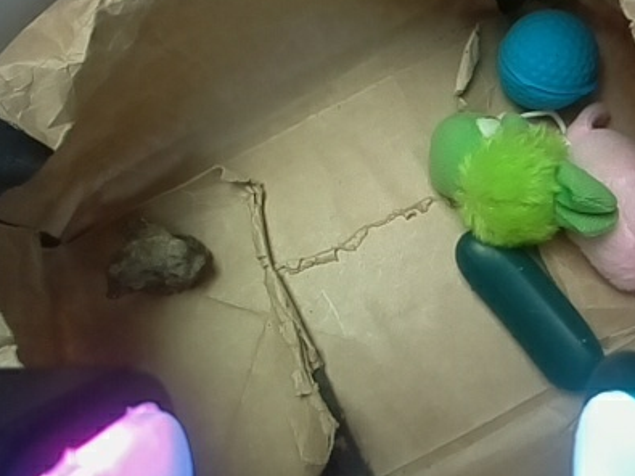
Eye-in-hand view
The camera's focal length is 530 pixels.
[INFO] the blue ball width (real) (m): 0.038
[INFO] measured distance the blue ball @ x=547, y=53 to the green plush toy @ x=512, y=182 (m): 0.061
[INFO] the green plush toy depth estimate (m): 0.180
